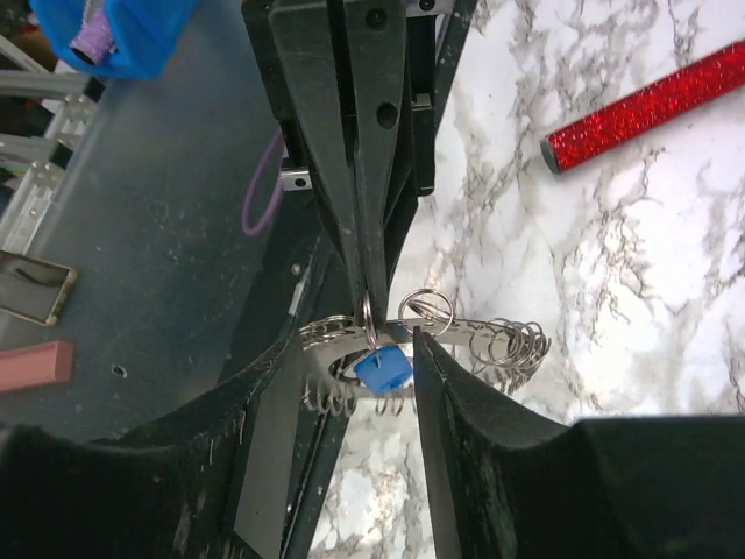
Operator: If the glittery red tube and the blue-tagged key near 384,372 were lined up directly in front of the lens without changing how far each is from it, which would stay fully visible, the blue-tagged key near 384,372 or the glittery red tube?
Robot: the blue-tagged key
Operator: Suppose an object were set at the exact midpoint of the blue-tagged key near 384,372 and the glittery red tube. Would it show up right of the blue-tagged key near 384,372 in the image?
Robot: yes
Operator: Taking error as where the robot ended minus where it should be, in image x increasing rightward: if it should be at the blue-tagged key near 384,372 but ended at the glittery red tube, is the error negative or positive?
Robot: positive
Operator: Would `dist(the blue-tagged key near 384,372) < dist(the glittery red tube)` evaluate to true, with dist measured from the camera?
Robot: yes
